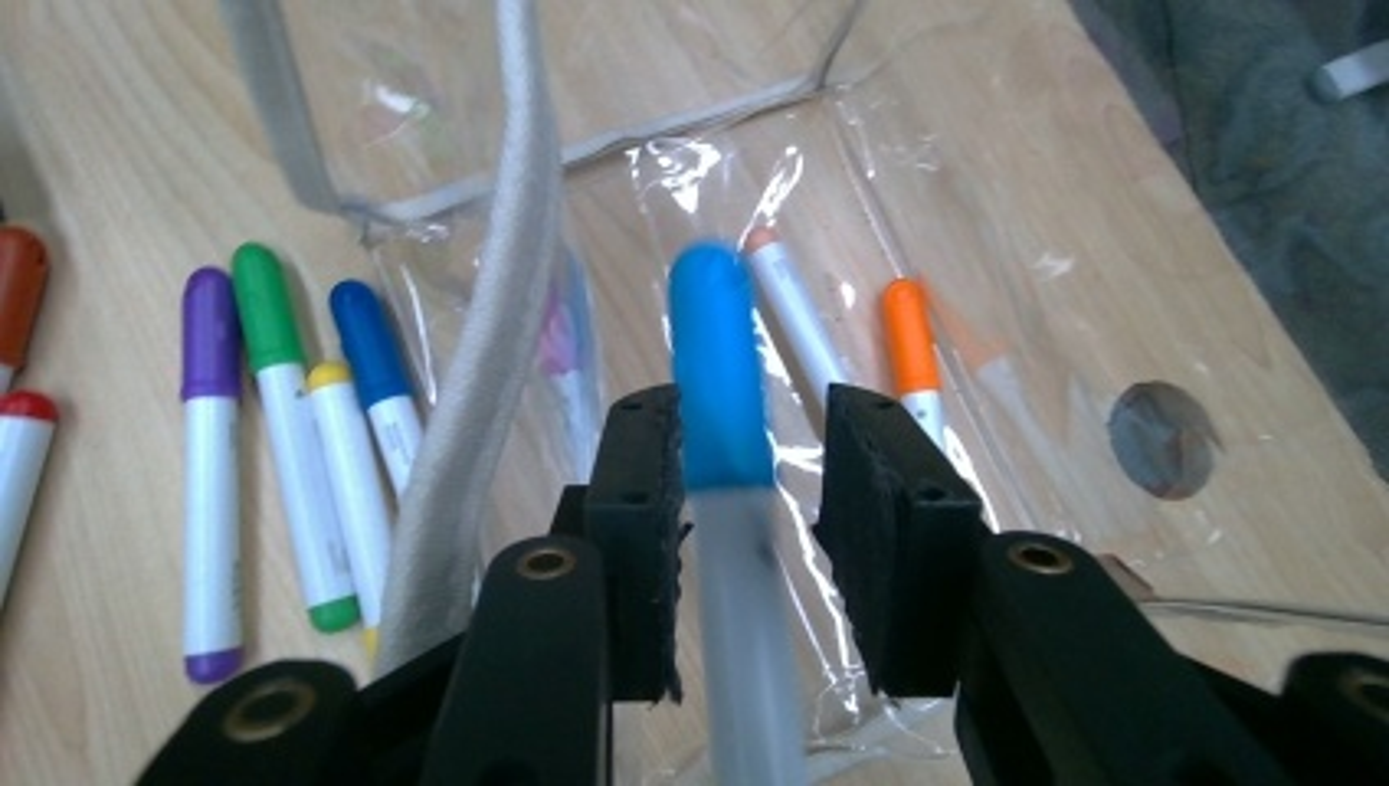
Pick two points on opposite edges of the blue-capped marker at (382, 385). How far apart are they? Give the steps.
Physical span ≈ 1.7 cm
Endpoints: (357, 393), (407, 378)
Span in pixels = √((407 - 357)² + (393 - 378)²) = 52 px
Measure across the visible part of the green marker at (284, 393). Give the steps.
Physical span ≈ 13.3 cm
Endpoints: (250, 243), (338, 629)
Span in pixels = √((338 - 250)² + (629 - 243)²) = 396 px
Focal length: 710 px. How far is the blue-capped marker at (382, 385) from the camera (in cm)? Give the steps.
Distance = focal length · physical span / span in pixels = 710 · 1.7 / 52 = 23.2 cm
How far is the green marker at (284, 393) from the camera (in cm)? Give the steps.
Distance = focal length · physical span / span in pixels = 710 · 13.3 / 396 = 23.8 cm
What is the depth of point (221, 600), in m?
0.22
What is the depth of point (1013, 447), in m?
0.28
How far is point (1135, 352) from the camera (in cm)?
30.3
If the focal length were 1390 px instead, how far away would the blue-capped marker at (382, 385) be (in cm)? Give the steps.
Distance = focal length · physical span / span in pixels = 1390 · 1.7 / 52 = 45.4 cm
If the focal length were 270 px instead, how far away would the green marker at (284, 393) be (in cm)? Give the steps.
Distance = focal length · physical span / span in pixels = 270 · 13.3 / 396 = 9.1 cm
